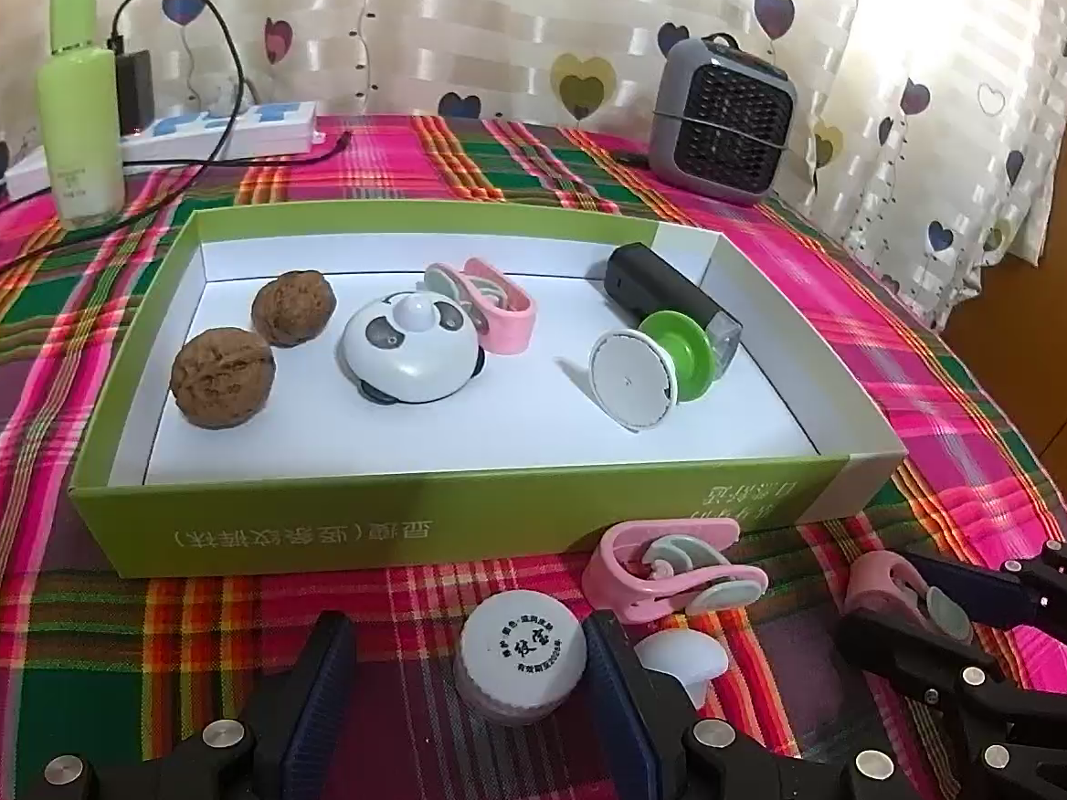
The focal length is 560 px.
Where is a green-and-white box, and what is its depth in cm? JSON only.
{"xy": [149, 489], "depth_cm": 10.1}
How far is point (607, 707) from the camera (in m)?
0.10
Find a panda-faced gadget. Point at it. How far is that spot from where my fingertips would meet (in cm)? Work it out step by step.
Where the fingertips would meet: at (465, 628), depth: about 13.1 cm
Panda-faced gadget: at (413, 348), depth: about 17.0 cm
Ahead = object depth - fingertip depth = 17.0 - 13.1 = 3.9 cm
Right of the fingertips: about -1.6 cm
Down from the fingertips: about -7.6 cm
Straight-line distance = sqrt(ahead^2 + right^2 + down^2) = sqrt(3.9^2 + (-1.6)^2 + (-7.6)^2) = 8.7 cm
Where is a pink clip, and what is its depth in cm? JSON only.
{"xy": [637, 600], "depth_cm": 12.8}
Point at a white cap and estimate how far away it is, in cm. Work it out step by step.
Location: (520, 661)
Opposite edges: (460, 647), (583, 669)
Apparent size = sqrt((583 - 460)^2 + (669 - 647)^2) = 125 px
Physical size: about 2.6 cm
Depth = focal length * physical size / apparent size = 560 * 2.6 / 125 = 11.6 cm
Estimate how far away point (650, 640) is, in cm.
11.6
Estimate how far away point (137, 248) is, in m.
0.23
